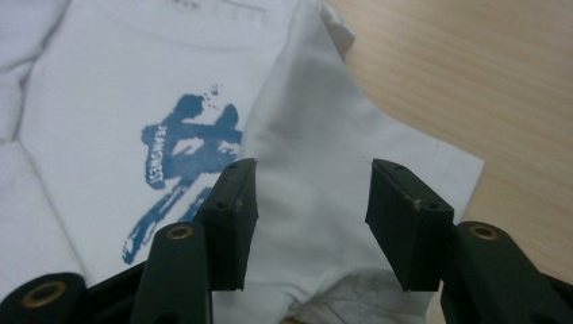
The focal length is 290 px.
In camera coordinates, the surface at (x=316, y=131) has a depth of 0.14m.
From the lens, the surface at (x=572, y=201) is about 0.15m away.
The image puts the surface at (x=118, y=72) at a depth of 0.16m.
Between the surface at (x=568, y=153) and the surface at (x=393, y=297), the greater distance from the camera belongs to the surface at (x=568, y=153).
